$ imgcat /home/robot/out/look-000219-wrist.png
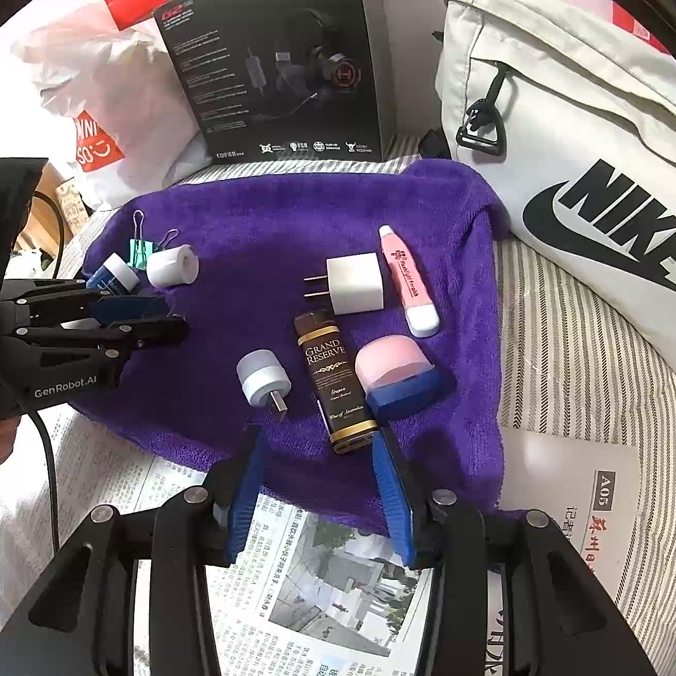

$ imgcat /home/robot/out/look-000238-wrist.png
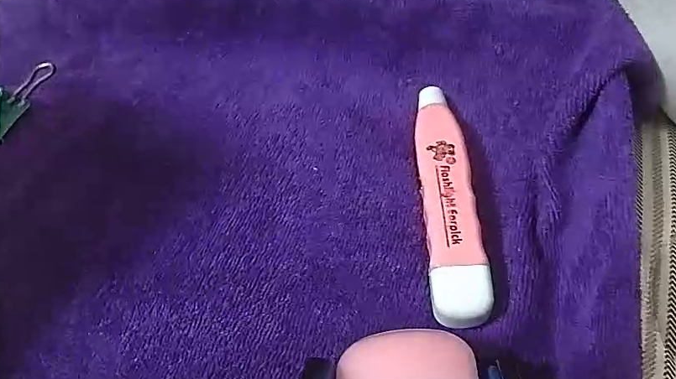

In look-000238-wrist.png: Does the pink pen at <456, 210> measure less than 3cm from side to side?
yep
